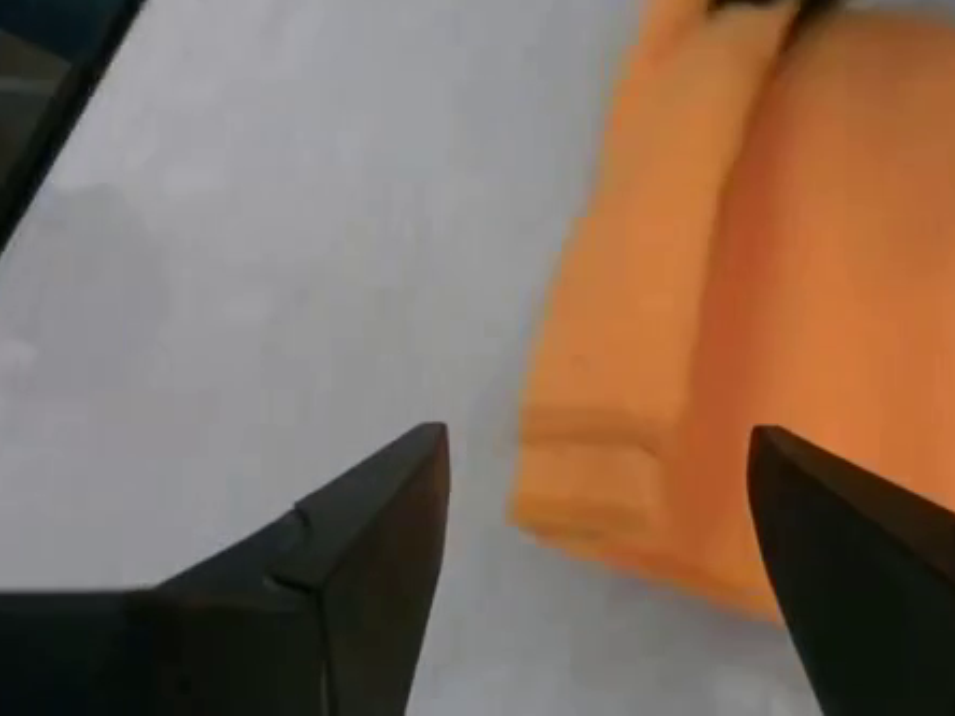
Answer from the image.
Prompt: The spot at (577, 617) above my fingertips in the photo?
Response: No.

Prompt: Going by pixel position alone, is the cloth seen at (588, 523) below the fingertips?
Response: Yes.

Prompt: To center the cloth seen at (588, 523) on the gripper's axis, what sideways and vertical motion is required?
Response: Left 1 mm and down 31 mm.

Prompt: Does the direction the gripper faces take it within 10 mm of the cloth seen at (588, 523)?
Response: No.

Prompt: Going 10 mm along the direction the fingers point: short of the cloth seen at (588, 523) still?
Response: Yes.

